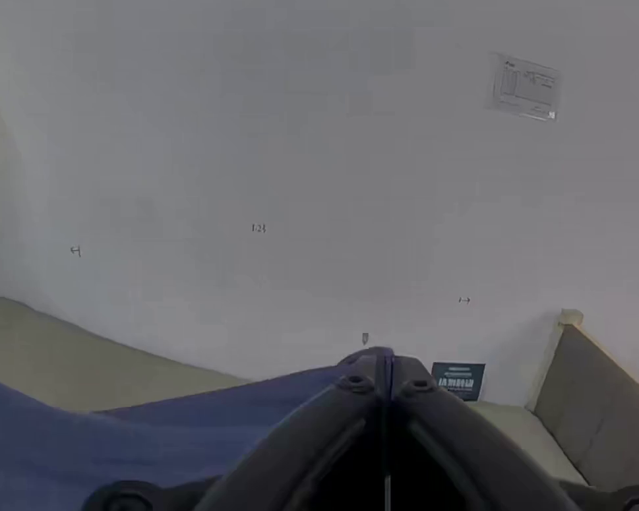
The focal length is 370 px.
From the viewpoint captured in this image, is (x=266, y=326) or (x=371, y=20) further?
(x=266, y=326)

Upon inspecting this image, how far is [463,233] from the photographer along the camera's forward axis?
98.5 centimetres

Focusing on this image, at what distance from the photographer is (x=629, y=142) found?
855 mm

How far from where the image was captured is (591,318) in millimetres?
1030

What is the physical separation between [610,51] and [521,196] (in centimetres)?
57.0

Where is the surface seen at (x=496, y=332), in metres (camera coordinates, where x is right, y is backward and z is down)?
(0.534, -1.063, 0.255)

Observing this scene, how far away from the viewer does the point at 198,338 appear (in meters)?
1.139

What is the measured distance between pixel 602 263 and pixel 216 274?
47.31 inches

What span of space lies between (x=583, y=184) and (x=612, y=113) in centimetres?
25.4

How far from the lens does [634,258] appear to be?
959 millimetres

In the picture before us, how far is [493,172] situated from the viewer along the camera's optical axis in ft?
3.052

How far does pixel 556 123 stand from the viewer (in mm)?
870

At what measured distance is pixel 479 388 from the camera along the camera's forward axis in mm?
1123

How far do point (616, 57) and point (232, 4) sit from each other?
3.858 feet

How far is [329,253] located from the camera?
1.032 meters

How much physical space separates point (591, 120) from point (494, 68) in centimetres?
35.3

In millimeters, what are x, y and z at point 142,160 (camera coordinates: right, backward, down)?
(-527, -1009, -254)

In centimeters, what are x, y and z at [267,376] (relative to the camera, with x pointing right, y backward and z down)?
(-17.2, -115.7, 38.0)

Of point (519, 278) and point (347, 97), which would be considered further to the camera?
point (519, 278)

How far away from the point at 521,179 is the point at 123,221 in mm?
1180
